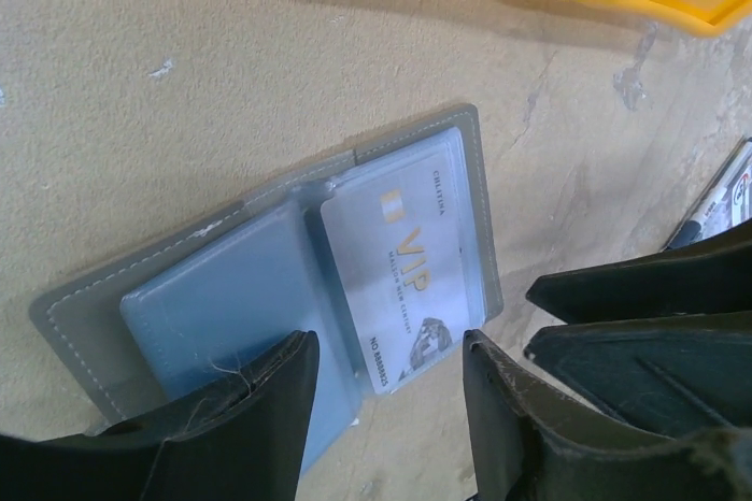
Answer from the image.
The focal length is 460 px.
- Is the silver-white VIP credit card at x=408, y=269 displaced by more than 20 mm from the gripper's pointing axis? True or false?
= False
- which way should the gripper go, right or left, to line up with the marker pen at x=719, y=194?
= right
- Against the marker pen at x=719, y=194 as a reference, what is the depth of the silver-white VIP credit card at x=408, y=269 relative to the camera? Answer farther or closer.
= closer
